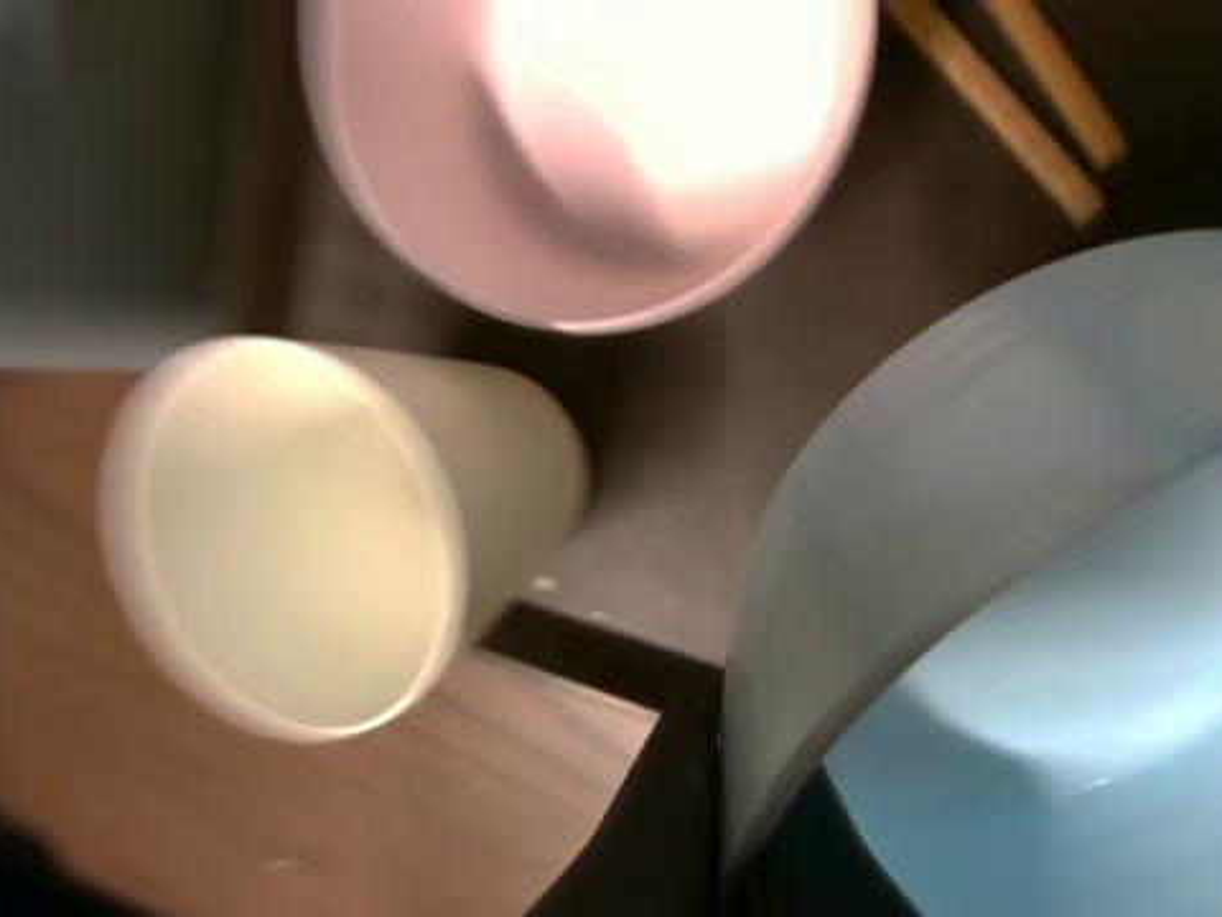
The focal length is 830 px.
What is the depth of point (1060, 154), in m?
0.187
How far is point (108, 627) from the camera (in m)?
0.282
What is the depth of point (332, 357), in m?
0.150
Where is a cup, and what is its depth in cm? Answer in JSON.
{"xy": [253, 487], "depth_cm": 17.2}
